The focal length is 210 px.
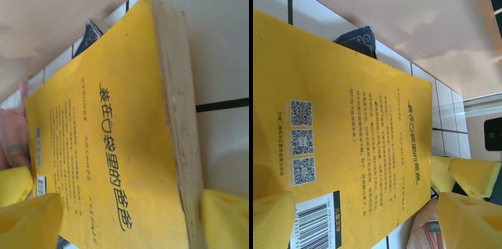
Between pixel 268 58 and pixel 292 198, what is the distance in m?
0.065

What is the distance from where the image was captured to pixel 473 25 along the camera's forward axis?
241mm

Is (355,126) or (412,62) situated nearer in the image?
(355,126)

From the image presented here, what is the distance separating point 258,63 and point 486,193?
0.616ft

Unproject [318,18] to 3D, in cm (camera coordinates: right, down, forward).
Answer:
(-4.8, -8.7, 16.4)

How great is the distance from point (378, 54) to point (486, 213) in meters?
0.200

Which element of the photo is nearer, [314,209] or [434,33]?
[314,209]

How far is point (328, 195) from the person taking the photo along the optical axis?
11.5cm

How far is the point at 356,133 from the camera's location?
0.138 m

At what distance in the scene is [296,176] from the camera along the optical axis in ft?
0.324

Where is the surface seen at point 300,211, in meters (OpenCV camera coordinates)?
(-0.039, 0.044, 0.100)

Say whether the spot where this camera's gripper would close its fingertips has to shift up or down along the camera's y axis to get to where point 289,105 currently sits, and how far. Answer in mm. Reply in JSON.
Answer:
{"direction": "up", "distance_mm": 44}

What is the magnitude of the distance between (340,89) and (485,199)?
15.0cm

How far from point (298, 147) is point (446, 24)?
0.215 metres

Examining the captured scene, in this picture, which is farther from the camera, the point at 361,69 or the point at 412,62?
the point at 412,62

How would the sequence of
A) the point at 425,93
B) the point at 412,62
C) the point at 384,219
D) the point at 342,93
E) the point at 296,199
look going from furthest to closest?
the point at 412,62 > the point at 425,93 > the point at 384,219 > the point at 342,93 > the point at 296,199

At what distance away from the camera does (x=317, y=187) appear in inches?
4.28

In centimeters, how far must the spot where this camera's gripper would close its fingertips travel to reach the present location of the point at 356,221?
5.1

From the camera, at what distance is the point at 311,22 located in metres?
0.158

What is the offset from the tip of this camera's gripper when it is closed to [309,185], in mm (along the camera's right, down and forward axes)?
(-29, -2, 12)

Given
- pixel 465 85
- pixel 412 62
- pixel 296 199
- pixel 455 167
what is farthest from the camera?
pixel 465 85

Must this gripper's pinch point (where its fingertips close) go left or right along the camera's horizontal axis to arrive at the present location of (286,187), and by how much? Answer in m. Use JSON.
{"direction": "left", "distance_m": 0.037}

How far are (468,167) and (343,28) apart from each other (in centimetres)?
17.0

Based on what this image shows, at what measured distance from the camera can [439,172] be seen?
263 millimetres

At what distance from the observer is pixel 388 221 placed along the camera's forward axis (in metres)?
0.167

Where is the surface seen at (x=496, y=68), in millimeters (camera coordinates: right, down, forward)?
(209, -100, 379)

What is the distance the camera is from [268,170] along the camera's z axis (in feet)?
0.287
